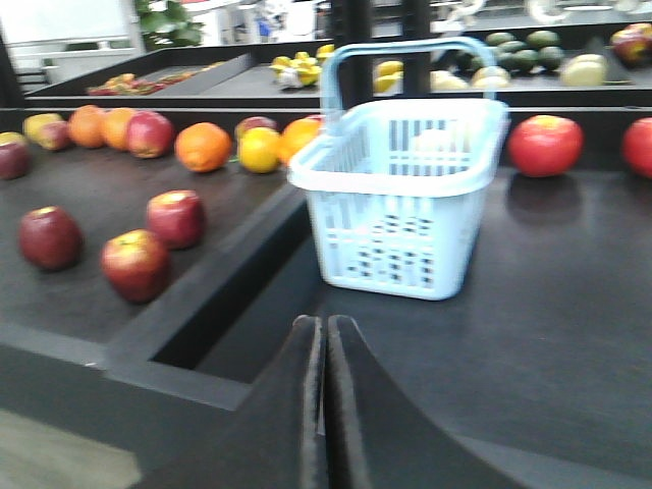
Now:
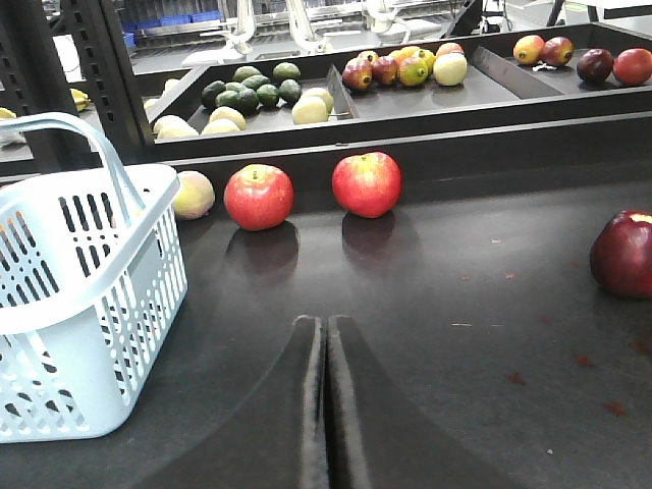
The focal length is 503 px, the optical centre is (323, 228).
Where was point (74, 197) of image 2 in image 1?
[404, 121]
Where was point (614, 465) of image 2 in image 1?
out of view
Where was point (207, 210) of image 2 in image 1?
hidden
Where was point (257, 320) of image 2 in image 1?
[553, 247]
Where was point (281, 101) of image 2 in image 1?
[537, 68]
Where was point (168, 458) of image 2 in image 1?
[496, 327]
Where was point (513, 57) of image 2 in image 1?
out of view
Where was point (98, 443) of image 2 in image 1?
[432, 305]
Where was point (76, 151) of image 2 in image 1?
[368, 92]
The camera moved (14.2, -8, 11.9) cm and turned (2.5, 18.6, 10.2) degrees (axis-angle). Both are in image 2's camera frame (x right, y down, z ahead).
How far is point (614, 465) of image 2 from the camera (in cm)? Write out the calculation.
Same point in image 1: out of view, so can't triangulate
Depth by eye ≈ 35.5 cm
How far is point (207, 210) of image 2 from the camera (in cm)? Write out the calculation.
Same point in image 1: hidden, so can't triangulate
Depth by eye ≈ 79.0 cm
